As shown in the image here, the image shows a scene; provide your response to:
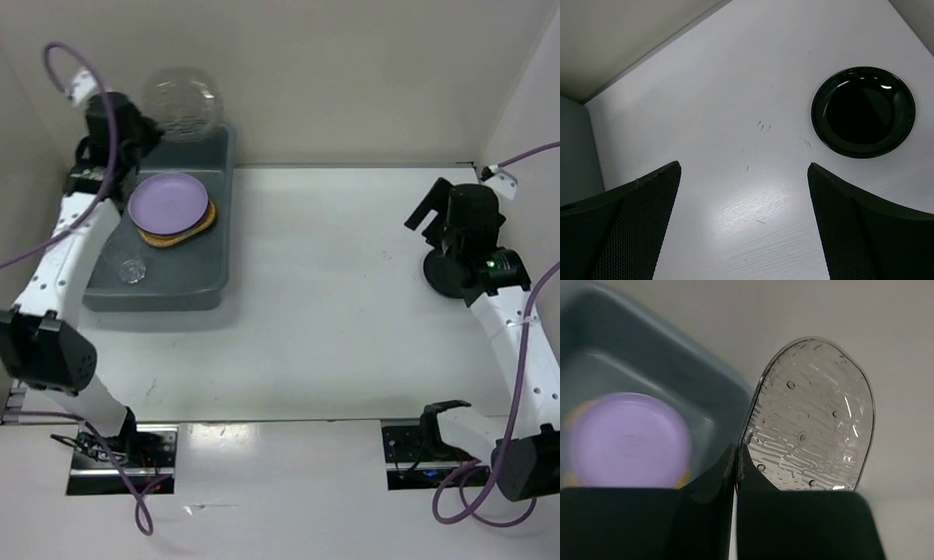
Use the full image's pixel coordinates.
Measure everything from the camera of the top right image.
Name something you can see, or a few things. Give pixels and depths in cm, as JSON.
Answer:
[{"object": "black dish", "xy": [862, 112], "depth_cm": 36.6}]

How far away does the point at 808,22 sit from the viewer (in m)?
0.435

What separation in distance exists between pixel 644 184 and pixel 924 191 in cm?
37.8

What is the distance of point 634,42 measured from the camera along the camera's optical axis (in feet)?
1.763

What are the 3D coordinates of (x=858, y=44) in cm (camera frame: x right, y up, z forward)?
(18.5, 16.4, 39.7)

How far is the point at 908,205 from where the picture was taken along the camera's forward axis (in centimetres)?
33.2

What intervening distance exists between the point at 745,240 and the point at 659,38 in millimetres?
498

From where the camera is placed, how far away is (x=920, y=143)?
340 millimetres

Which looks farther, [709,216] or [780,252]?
[709,216]

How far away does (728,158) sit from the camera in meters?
0.441

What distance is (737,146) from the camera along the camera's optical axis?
440 mm

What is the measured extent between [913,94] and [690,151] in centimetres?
40.8

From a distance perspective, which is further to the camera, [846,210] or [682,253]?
[682,253]

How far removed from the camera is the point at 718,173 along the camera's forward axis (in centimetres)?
44.3

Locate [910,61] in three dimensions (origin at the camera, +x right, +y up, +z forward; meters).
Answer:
(0.254, 0.123, 0.364)

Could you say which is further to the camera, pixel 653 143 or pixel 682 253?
pixel 653 143

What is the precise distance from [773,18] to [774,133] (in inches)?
9.44

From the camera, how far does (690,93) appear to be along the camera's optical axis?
1.634 ft
